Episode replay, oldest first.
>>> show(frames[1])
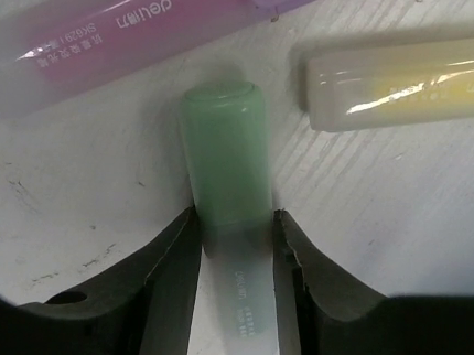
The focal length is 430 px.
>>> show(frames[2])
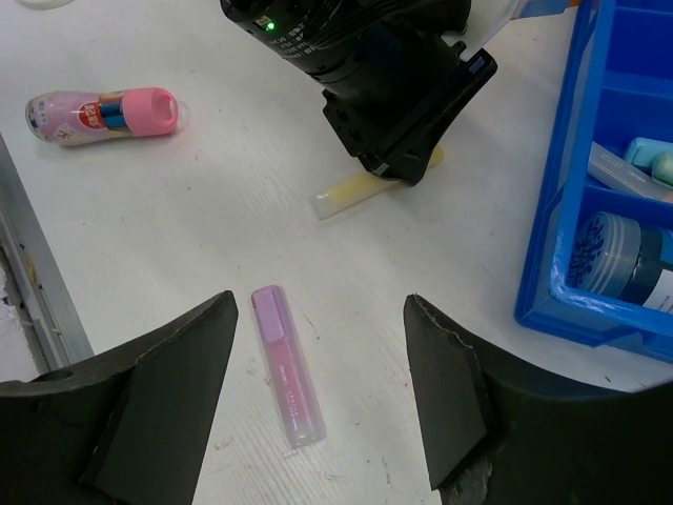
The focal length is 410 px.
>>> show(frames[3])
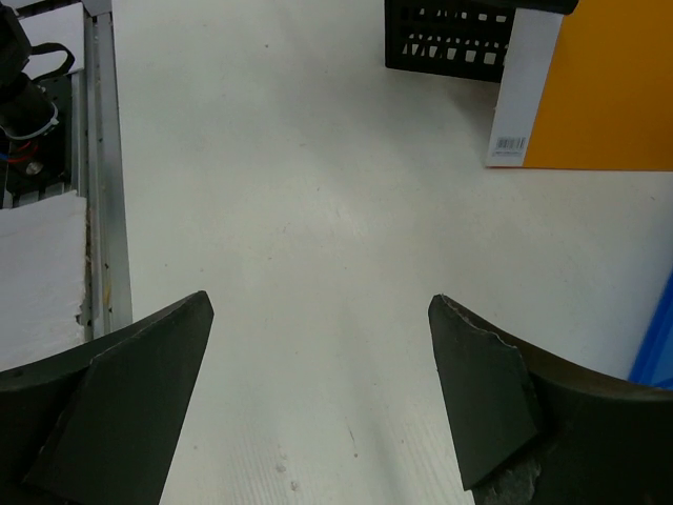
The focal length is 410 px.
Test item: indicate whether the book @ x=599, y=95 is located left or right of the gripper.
right

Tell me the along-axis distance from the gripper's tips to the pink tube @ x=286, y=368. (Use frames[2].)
4.5 cm

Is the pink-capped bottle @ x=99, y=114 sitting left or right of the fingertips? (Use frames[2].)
left

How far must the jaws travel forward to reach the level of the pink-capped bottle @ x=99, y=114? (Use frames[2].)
25.5 cm

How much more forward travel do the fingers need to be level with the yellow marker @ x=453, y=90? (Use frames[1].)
0.9 cm

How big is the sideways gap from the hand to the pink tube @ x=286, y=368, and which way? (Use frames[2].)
left by 3.1 cm

